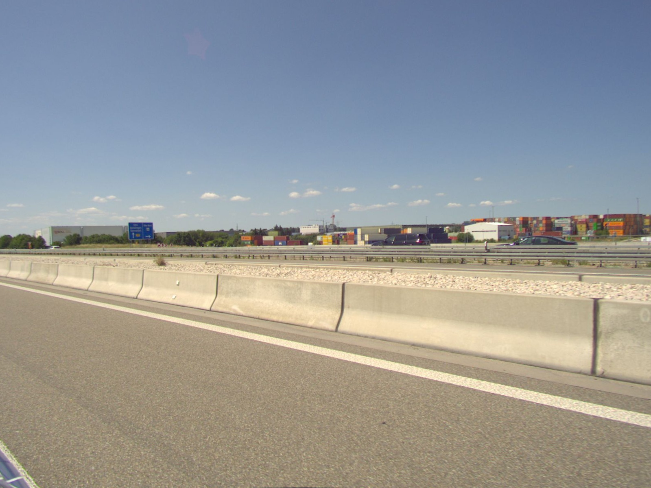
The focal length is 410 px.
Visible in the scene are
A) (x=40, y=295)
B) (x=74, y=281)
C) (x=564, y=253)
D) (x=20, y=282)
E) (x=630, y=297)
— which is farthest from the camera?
(x=564, y=253)

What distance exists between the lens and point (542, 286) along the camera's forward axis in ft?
20.4

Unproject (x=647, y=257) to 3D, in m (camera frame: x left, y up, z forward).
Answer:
(-14.44, -0.58, 19.09)

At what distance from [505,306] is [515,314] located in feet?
0.51

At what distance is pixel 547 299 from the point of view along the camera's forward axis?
505 cm

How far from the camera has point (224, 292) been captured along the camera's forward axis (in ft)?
29.0

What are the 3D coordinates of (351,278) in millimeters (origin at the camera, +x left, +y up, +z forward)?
(-506, -665, 8121)

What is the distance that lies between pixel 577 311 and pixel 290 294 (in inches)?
177

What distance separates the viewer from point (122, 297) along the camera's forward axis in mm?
11558

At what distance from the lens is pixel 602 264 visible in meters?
21.3

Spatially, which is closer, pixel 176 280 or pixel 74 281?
pixel 176 280

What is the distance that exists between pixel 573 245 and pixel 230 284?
20624 millimetres

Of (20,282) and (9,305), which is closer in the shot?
(9,305)

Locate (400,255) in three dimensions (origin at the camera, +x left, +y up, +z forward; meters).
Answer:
(-4.84, -0.74, 26.71)

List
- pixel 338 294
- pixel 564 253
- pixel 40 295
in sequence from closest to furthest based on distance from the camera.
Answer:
pixel 338 294 → pixel 40 295 → pixel 564 253

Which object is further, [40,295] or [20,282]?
[20,282]

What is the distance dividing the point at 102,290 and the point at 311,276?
7665 millimetres

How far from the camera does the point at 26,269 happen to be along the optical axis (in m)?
18.1

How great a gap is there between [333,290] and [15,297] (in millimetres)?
10865

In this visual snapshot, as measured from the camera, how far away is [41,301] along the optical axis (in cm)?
1090

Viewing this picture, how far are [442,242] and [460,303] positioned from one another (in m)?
28.0

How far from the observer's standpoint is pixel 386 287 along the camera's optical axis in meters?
6.42

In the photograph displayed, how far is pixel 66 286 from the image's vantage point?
14322 millimetres
